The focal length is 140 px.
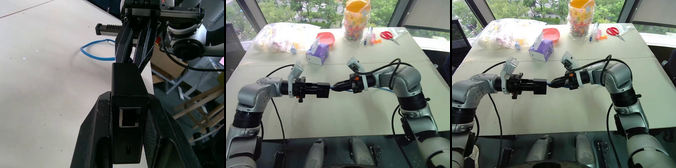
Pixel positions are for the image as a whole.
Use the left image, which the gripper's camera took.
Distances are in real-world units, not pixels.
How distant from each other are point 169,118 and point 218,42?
0.940 ft

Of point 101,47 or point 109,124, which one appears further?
point 101,47

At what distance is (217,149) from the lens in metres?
0.264

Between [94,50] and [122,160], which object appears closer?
[122,160]

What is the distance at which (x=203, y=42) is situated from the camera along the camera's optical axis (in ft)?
0.848

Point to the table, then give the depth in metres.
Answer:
[96,56], 0.343 metres

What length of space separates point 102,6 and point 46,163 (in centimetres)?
62.8

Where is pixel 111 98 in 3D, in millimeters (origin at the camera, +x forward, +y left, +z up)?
(76, 1, -8)

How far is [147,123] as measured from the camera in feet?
0.242

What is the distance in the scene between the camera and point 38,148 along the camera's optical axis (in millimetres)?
160

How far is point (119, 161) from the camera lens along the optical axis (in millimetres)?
88

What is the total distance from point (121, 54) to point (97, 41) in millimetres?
299

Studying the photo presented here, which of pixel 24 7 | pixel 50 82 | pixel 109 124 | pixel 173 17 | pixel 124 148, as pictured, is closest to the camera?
pixel 109 124

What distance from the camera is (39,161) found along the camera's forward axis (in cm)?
15.2

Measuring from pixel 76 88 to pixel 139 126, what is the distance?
188mm

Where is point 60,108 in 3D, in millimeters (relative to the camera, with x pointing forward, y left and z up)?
(207, 78, -36)

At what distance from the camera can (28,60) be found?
242mm

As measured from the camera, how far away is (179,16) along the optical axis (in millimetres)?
148
